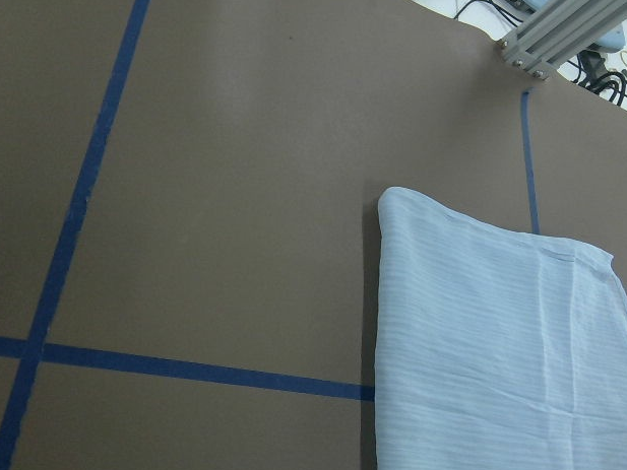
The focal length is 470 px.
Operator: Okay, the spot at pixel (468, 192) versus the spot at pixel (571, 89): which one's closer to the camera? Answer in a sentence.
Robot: Between the spot at pixel (571, 89) and the spot at pixel (468, 192), the nearer to the camera turns out to be the spot at pixel (468, 192).
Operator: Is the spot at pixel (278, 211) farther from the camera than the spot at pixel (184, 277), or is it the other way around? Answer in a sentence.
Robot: Of the spot at pixel (278, 211) and the spot at pixel (184, 277), the more remote from the camera is the spot at pixel (278, 211).
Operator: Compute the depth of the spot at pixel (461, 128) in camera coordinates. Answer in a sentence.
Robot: From the lens, the spot at pixel (461, 128) is about 46.9 centimetres away.
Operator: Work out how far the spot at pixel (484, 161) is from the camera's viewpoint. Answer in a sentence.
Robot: The camera is separated from the spot at pixel (484, 161) by 46.8 centimetres.
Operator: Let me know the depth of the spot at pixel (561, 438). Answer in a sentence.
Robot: The spot at pixel (561, 438) lies at roughly 39.2 centimetres from the camera.
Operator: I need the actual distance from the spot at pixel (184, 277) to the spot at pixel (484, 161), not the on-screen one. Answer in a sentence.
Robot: The spot at pixel (484, 161) lies at a distance from the spot at pixel (184, 277) of about 31.7 centimetres.
